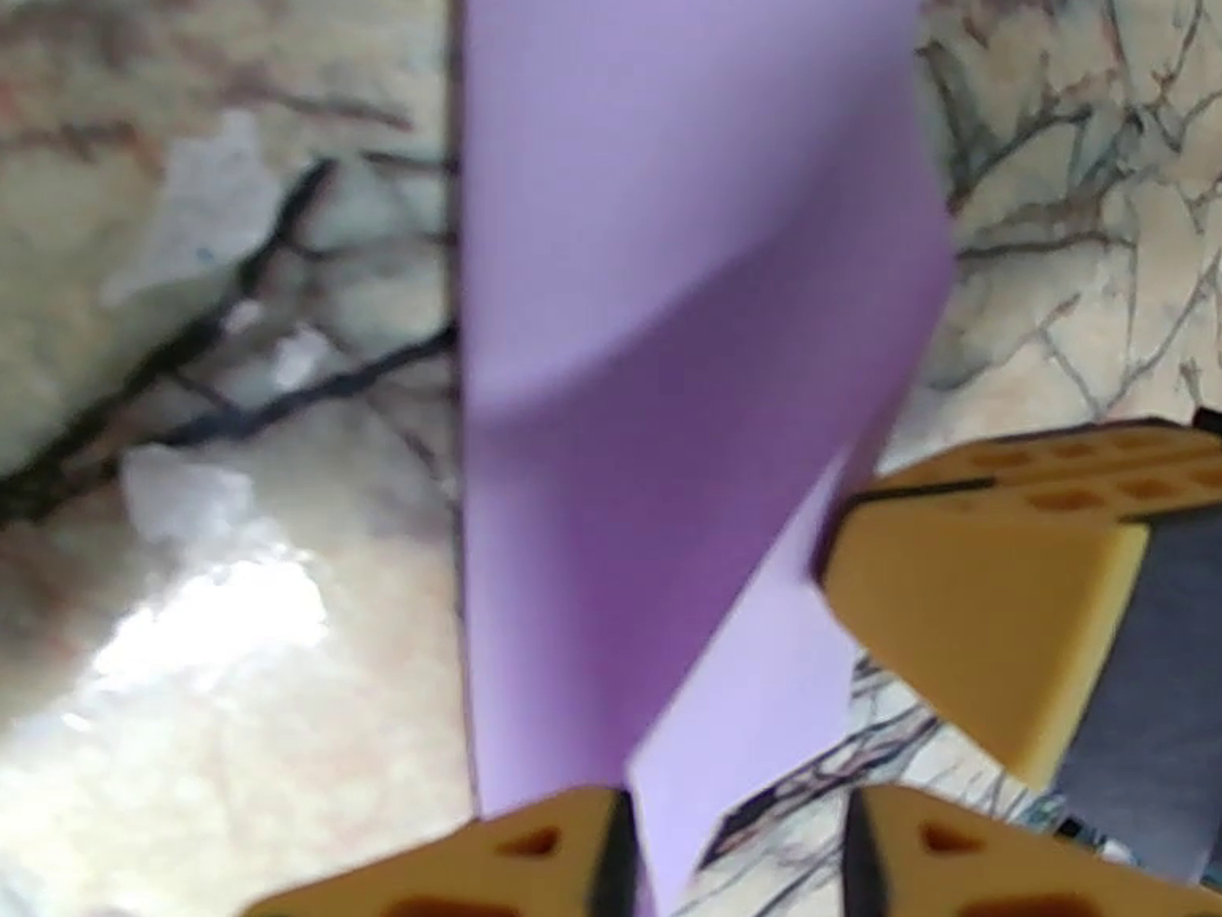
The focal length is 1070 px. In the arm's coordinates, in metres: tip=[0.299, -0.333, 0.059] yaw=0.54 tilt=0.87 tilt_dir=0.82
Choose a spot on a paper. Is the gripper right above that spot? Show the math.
Paper: at (705, 231)
Where the gripper would land: (383, 604)
Offset right in the picture ≈ 0.058 m
Offset up in the picture ≈ 0.038 m
Picture right, in the arm's axes = (cos(yaw), sin(yaw)) = (cos(0.54), sin(0.54)) = (0.858, 0.514)
Picture up, in the arm's axes = (-sin(yaw), cos(yaw)) = (-0.514, 0.858)
Move = offset right × picture right + offset up × picture up = 0.058 × (0.858, 0.514) + 0.038 × (-0.514, 0.858) = (0.030, 0.062) m
Goal = tip + move = (0.299, -0.333) + (0.030, 0.062) = (0.329, -0.271) m
Length of the move = √(0.030² + 0.062²) = 0.069 m
Lined up (within 0.02 m)? 0.069 ≥ 0.02, so no
